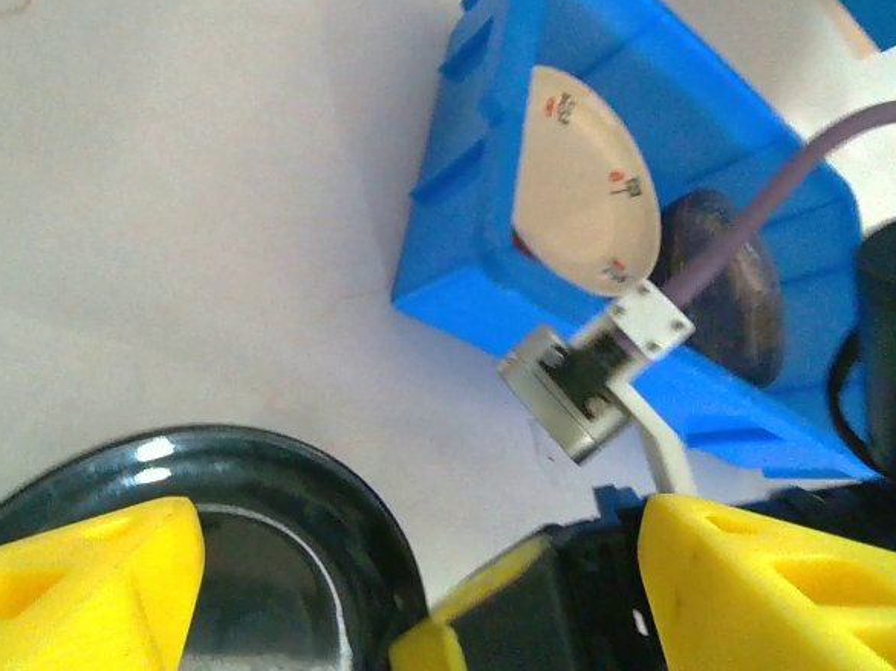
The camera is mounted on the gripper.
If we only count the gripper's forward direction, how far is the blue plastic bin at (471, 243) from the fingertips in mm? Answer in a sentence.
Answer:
The approach depth from the fingertips to the blue plastic bin at (471, 243) is about 156 millimetres.
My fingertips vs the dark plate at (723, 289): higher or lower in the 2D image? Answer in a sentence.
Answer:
The fingertips are lower in the 2D image.
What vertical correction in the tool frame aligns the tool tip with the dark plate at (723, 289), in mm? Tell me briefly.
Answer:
You'd move 121 millimetres down.
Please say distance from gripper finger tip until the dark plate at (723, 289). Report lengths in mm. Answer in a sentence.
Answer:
The distance from the fingertips to the dark plate at (723, 289) is 449 millimetres.
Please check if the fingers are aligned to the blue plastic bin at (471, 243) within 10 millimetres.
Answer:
no
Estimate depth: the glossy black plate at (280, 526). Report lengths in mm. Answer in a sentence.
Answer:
From the viewpoint of this photo, the glossy black plate at (280, 526) is 202 millimetres away.
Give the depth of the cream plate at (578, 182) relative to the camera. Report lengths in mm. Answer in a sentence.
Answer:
The cream plate at (578, 182) is at a depth of 389 millimetres.
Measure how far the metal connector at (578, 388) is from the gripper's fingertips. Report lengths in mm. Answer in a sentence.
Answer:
The metal connector at (578, 388) lies roughly 97 millimetres from the fingertips.
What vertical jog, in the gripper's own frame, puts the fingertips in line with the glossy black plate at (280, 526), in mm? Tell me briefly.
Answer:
Move 83 millimetres down.
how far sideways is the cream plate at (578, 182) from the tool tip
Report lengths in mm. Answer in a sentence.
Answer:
The lateral offset of the cream plate at (578, 182) from the gripper fingertips is 105 millimetres to the right.
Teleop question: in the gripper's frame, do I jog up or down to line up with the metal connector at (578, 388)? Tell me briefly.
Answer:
Go down.
